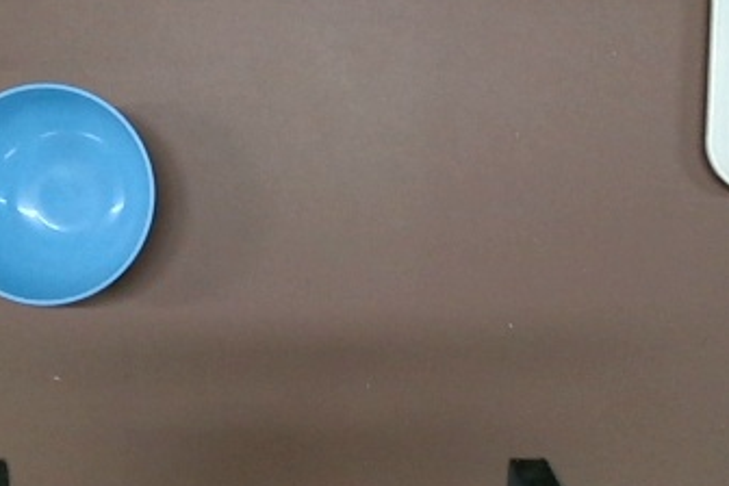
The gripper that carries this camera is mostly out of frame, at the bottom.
For the gripper to line up with the blue bowl at (44, 176), what vertical move in the gripper's frame is needed? Tell me briefly.
0.017 m up in the tool frame.
quick check: the blue bowl at (44, 176) left or right of the tool tip
Tell me briefly.
Left, as far as I can tell.
how much further does the gripper need to advance to be level with the blue bowl at (44, 176)
Tell me briefly.
0.386 m more.
